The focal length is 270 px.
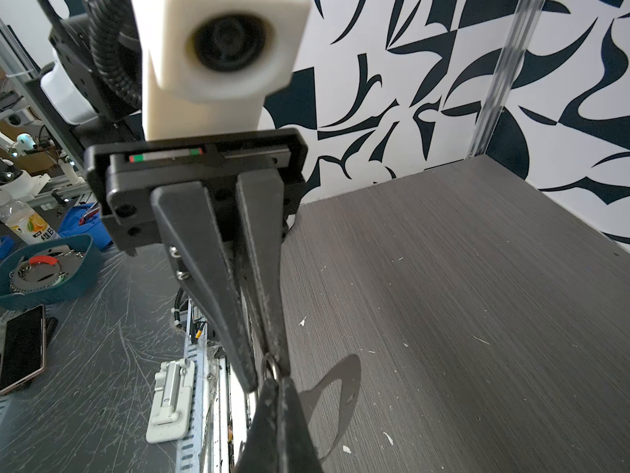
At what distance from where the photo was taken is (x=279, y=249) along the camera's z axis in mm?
108

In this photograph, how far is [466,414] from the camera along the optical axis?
1.313ft

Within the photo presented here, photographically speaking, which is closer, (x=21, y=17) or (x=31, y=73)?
(x=21, y=17)

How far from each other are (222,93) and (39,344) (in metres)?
0.698

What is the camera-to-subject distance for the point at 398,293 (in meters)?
0.532

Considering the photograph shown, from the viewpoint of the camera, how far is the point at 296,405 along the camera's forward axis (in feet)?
0.247

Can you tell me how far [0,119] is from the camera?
0.439 metres

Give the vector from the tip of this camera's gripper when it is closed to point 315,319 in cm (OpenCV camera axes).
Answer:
(1.2, 9.6, 41.1)

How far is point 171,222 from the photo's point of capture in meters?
0.093

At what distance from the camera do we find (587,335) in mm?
472

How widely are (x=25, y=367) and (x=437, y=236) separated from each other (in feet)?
2.852

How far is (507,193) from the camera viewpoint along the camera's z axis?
706mm

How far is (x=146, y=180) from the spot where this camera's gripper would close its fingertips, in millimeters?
88

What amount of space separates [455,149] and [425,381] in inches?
26.41

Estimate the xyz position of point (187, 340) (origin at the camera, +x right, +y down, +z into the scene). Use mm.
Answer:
(-248, 188, 478)

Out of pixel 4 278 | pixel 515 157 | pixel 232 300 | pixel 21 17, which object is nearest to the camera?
pixel 232 300

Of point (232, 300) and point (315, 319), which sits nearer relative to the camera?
point (232, 300)

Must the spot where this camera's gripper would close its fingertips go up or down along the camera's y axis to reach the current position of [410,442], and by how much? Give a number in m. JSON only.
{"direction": "down", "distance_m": 0.210}

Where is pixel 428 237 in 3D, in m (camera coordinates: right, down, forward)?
(0.242, 0.002, 0.624)

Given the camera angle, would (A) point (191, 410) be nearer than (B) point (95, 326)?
Yes

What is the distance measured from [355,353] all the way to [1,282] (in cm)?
83.2

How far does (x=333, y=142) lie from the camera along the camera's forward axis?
28.48 inches

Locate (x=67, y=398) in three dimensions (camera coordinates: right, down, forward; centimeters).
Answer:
(-44.5, 27.3, 41.1)

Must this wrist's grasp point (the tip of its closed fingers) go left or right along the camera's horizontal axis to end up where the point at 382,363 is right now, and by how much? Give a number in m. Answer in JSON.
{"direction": "right", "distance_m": 0.120}

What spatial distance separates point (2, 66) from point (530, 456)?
0.981 metres

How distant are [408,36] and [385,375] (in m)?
0.646

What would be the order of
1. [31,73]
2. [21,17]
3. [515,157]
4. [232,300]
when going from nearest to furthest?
1. [232,300]
2. [21,17]
3. [31,73]
4. [515,157]
